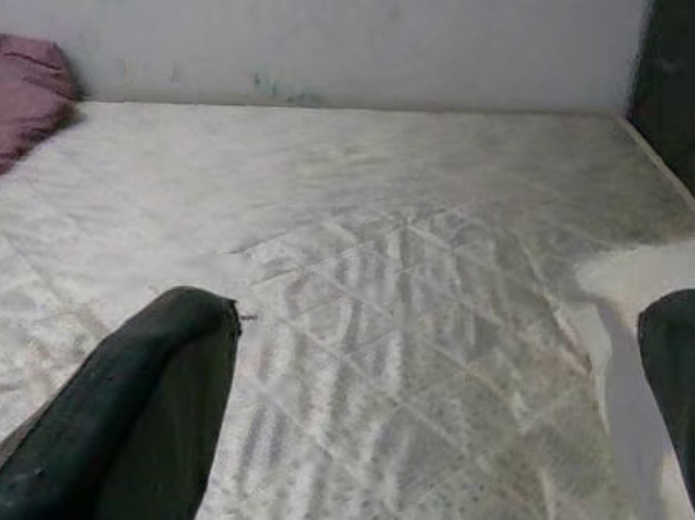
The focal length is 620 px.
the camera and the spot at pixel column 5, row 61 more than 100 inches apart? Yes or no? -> no
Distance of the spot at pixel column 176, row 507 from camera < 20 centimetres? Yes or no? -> yes
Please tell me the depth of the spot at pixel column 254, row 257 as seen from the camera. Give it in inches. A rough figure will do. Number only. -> 35
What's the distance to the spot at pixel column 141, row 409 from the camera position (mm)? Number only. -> 69
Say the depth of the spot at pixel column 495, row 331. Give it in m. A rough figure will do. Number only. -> 0.75
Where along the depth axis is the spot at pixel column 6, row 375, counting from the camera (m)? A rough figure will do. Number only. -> 0.71
